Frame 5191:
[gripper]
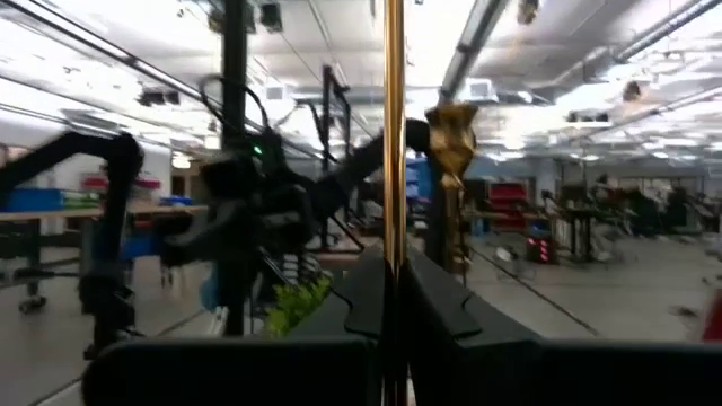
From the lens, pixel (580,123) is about 5.18 metres away.
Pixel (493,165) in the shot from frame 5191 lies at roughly 5.44 metres from the camera.
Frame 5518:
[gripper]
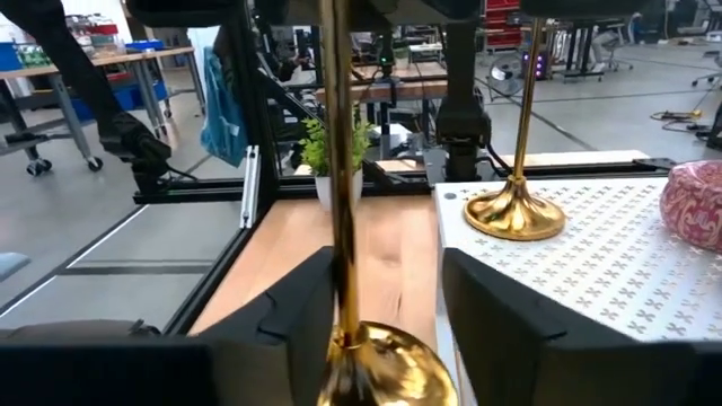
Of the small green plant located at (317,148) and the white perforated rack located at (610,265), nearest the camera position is the white perforated rack.
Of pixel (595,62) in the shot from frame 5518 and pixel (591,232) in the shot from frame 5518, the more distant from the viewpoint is pixel (595,62) in the shot from frame 5518.
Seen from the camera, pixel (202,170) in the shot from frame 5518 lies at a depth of 3.16 metres.
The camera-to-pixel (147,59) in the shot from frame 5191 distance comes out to 4.26 metres.
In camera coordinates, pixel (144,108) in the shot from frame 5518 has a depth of 4.44 metres.
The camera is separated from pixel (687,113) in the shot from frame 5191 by 4.73 metres.
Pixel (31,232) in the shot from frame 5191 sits 3.26 metres from the camera.
